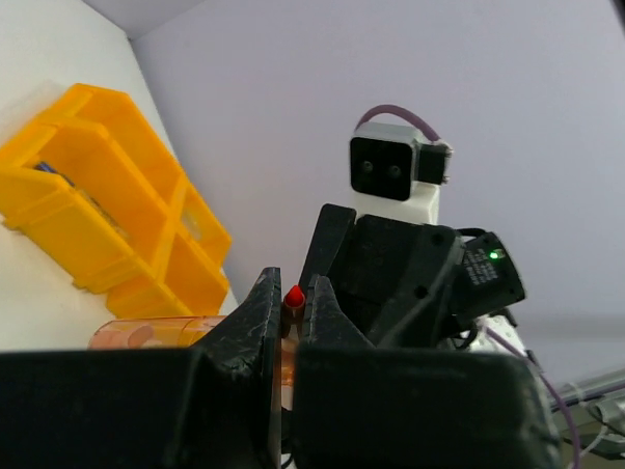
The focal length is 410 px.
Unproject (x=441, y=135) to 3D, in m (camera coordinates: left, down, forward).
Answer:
(-0.250, -0.192, 0.786)

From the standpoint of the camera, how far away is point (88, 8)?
0.72 meters

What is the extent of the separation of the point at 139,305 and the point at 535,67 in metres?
0.78

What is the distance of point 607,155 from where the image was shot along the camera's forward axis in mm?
745

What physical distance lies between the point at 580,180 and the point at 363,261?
70.9cm

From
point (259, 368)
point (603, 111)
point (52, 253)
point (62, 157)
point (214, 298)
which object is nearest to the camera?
point (259, 368)

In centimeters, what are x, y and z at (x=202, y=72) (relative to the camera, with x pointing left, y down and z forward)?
(22.7, -33.7, 84.6)

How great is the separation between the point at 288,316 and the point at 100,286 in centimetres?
39.3

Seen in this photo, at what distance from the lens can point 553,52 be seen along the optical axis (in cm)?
74.8

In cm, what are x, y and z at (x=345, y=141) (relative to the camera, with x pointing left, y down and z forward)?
(-6.5, -18.5, 81.4)

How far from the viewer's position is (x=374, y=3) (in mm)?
788

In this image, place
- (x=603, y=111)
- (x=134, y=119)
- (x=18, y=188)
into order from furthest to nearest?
1. (x=603, y=111)
2. (x=134, y=119)
3. (x=18, y=188)

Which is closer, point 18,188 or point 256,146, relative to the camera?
point 18,188

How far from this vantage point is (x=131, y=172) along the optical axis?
1.564 ft

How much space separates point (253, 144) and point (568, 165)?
0.61m

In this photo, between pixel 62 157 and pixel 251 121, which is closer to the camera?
pixel 62 157

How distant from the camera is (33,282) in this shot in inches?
15.14

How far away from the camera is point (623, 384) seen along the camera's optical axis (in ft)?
2.43

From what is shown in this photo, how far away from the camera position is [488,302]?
283 millimetres

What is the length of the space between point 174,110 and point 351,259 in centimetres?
74.4

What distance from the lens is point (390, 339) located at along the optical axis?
0.19 meters

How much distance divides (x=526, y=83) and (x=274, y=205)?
537 millimetres

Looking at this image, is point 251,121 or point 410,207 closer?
point 410,207
